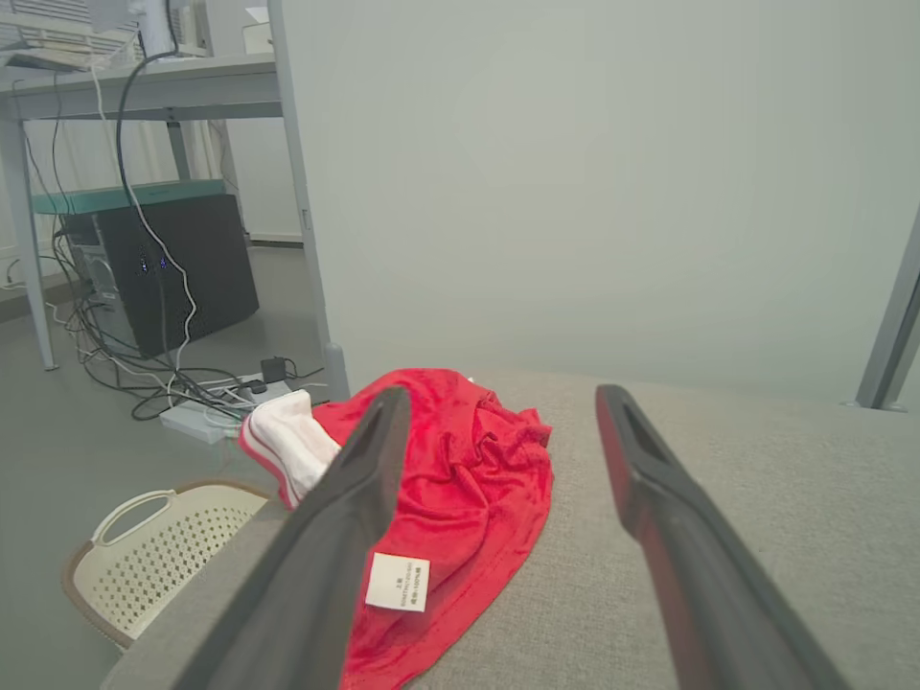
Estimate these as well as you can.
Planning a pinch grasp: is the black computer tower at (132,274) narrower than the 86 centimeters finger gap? yes
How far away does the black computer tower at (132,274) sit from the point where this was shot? 139.8 centimeters
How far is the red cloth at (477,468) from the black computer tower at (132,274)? 157.9 centimeters
